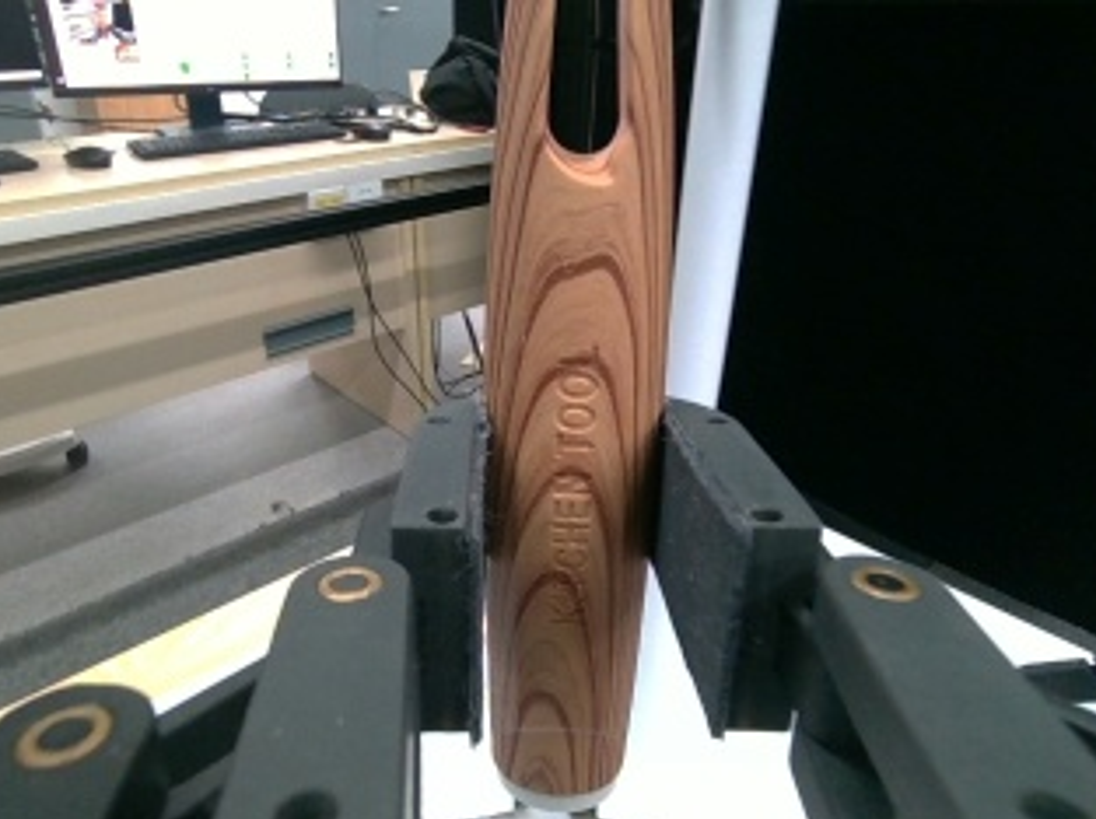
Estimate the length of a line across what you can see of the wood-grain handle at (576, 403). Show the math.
Real size ≈ 2.3 cm
Endpoints: (489, 400), (661, 407)
Size in pixels = √((661 - 489)² + (407 - 400)²) = 172 px
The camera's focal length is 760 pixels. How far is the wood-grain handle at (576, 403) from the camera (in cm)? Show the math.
Distance = focal length × real size / size in pixels = 760 × 2.3 / 172 = 10.2 cm
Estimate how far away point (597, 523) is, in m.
0.105
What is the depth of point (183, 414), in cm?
206.6
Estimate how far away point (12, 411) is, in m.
1.307
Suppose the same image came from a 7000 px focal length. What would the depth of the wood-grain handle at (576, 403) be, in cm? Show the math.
Distance = focal length × real size / size in pixels = 7000 × 2.3 / 172 = 93.6 cm
